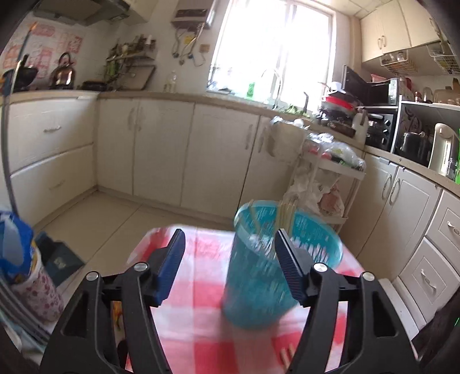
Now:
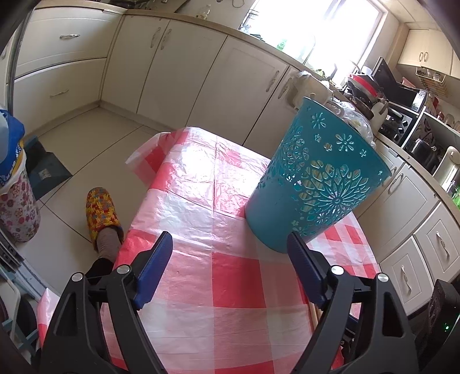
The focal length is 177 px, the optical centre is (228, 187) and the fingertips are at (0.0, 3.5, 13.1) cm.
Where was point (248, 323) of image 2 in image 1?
out of view
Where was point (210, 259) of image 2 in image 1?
[191, 348]
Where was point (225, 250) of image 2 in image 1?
[204, 339]
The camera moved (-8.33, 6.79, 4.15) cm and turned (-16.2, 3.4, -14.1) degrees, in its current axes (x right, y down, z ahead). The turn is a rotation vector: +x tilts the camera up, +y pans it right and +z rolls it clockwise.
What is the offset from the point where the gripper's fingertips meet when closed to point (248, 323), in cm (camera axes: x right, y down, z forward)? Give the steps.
In image 1: out of view, so can't triangulate
Estimated depth ≈ 12.1 cm
Right of the camera ≈ 1.7 cm
Down from the camera ≈ 11.9 cm
Offset = (right, down, depth) − fingertips = (1.7, 11.9, 12.1) − (0.0, 3.5, 13.1) = (1.7, 8.4, -1.0) cm
Is that point where the fingertips would close? no
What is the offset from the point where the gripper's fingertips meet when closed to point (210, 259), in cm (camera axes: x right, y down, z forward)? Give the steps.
In image 1: (191, 348)
Lens distortion: too large to triangulate
Estimated depth ≈ 15.7 cm
Right of the camera ≈ -1.7 cm
Down from the camera ≈ 6.8 cm
Offset = (right, down, depth) − fingertips = (-1.7, 6.8, 15.7) − (0.0, 3.5, 13.1) = (-1.7, 3.3, 2.6) cm
Is that point where the fingertips would close? no
